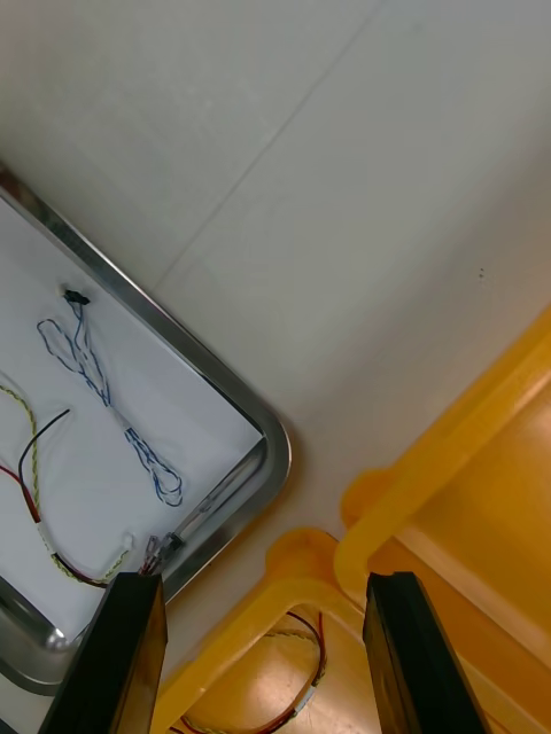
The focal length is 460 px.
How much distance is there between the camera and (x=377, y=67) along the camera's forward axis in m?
0.247

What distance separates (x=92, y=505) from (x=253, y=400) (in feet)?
0.463

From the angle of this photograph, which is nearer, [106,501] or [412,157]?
[412,157]

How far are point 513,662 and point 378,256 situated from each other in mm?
250

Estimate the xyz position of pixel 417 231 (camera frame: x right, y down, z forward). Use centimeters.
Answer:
(8.7, -7.8, 25.9)

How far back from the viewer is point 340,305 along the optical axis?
26.9cm

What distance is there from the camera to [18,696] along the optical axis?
338 millimetres

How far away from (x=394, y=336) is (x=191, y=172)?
0.154m

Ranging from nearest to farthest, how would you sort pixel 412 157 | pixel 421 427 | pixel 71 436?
pixel 412 157 < pixel 421 427 < pixel 71 436

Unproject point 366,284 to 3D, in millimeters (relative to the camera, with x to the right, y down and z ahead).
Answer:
(59, -48, 266)

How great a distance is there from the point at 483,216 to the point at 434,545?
20.1 cm

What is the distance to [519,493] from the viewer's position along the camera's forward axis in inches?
10.74

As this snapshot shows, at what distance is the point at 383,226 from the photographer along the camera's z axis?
0.852ft

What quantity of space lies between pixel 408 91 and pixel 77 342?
243mm

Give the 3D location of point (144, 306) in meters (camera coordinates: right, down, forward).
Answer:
(-0.071, -0.035, 0.265)

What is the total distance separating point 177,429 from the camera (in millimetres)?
286

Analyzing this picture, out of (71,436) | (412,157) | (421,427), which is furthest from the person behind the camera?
(71,436)

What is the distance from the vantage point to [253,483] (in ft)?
0.879

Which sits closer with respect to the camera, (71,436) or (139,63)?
(139,63)

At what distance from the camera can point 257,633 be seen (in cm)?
23.0

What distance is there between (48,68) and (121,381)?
0.190 m

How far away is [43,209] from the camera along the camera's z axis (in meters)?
0.273
